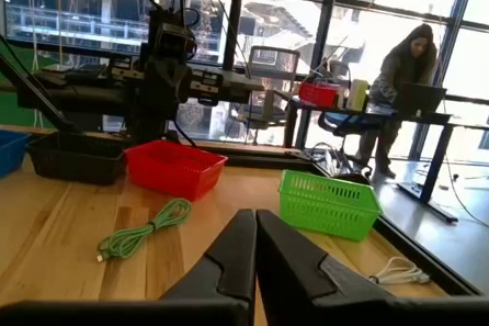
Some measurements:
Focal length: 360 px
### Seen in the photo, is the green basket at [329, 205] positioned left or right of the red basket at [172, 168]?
right

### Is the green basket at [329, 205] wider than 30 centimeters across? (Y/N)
N

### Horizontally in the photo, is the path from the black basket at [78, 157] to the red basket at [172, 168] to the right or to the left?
right

